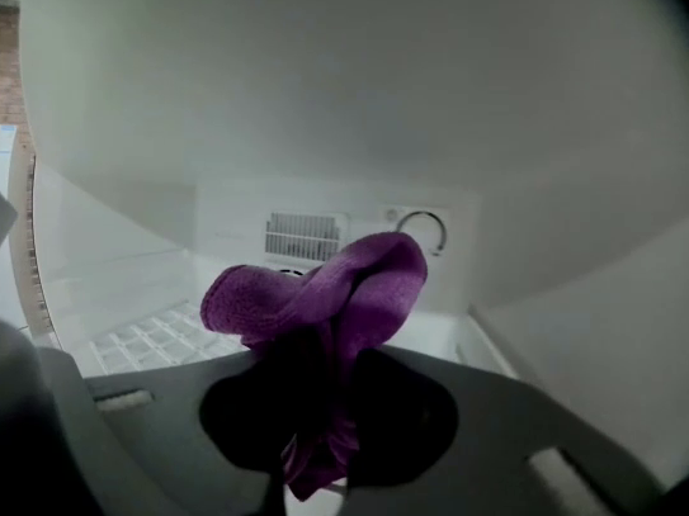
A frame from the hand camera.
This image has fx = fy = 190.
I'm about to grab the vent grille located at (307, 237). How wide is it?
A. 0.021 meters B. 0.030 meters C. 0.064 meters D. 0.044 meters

D. 0.044 meters

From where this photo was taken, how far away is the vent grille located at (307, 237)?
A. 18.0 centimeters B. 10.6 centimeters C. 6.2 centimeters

A. 18.0 centimeters

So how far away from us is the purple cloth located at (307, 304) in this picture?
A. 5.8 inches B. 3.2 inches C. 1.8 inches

B. 3.2 inches

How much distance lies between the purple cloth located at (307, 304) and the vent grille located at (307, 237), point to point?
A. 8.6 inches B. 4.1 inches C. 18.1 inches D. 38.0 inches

B. 4.1 inches

